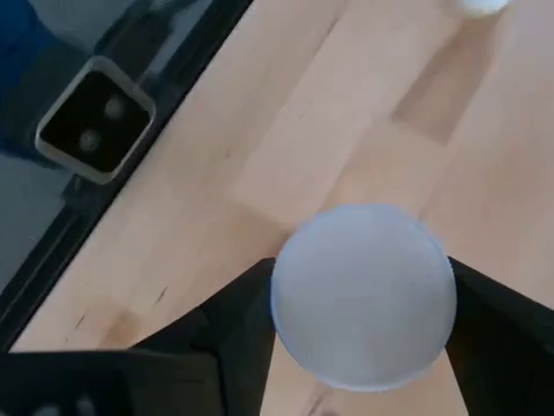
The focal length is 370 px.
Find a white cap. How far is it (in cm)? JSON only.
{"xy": [365, 284], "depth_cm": 8.9}
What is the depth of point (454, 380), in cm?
14.9
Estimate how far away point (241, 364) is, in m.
0.071
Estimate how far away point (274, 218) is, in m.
0.175
